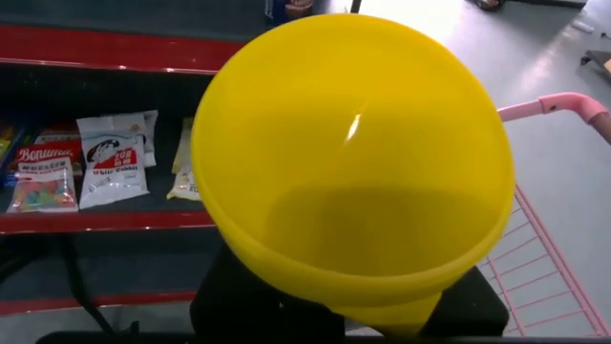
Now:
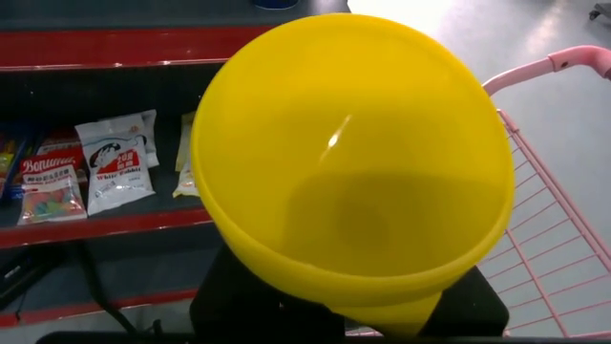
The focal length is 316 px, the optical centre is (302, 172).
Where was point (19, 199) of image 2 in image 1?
[11, 186]
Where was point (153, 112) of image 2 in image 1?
[154, 112]
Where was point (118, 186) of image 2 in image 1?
[113, 183]
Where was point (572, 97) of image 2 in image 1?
[560, 137]
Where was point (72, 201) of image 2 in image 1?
[65, 193]
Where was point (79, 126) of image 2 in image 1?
[81, 120]
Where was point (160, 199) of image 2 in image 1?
[154, 199]
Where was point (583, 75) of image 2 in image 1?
[571, 117]
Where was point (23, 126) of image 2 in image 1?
[23, 114]
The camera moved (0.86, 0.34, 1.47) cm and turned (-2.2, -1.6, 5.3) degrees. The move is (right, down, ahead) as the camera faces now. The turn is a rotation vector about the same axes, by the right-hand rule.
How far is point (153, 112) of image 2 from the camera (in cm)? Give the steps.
Same point in image 1: (154, 112)
Lens distortion: small
Without the rotation = (154, 112) rotated by (2.2, 1.6, -5.3) degrees = (158, 114)
Parallax in x = 158 - 153 = 5 px, too small to triangulate
Depth ≈ 77.5 cm
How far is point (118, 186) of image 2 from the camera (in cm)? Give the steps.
Same point in image 1: (113, 183)
Lens distortion: small
Without the rotation = (113, 183) rotated by (2.2, 1.6, -5.3) degrees = (126, 187)
Parallax in x = 126 - 118 = 8 px, too small to triangulate
Depth ≈ 65.2 cm
